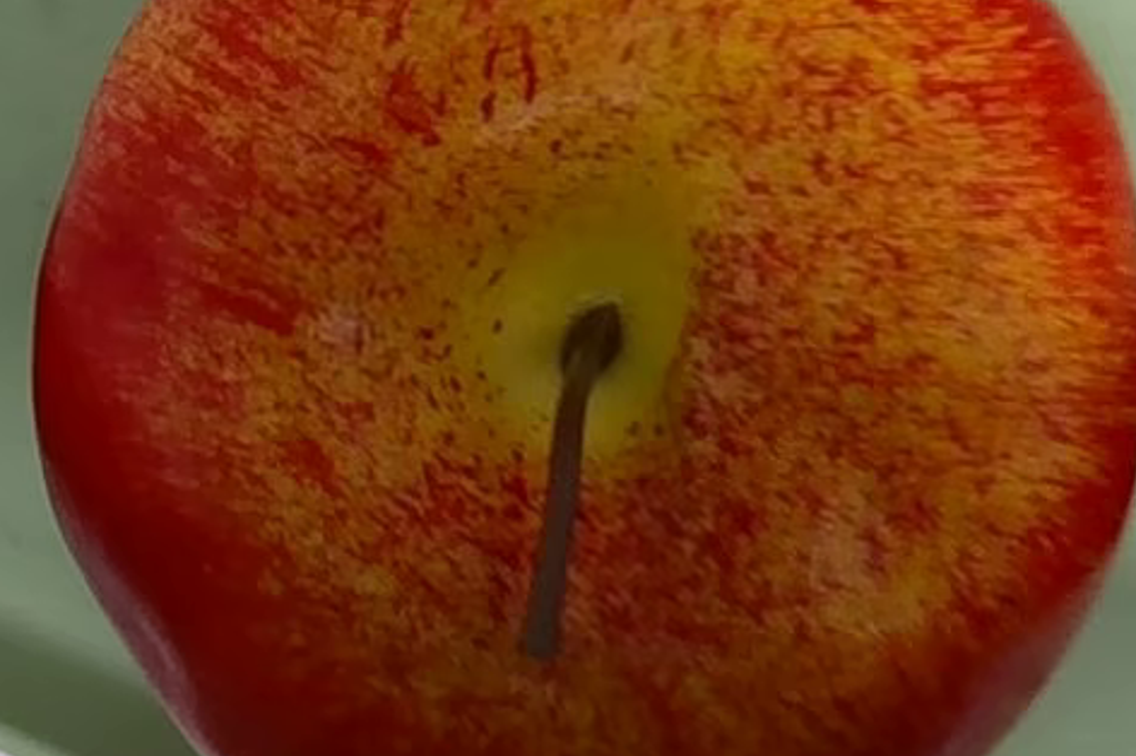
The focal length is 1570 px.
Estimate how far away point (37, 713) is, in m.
0.167
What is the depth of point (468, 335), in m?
0.094
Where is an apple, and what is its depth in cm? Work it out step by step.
Location: (593, 355)
Edge pixels: (53, 226), (1129, 495)
Span in pixels = √((1129 - 53)² + (495 - 226)²) = 1109 px
Real span ≈ 6.9 cm
Depth = focal length · real span / span in pixels = 1570 · 6.9 / 1109 = 9.8 cm
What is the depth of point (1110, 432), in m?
0.093
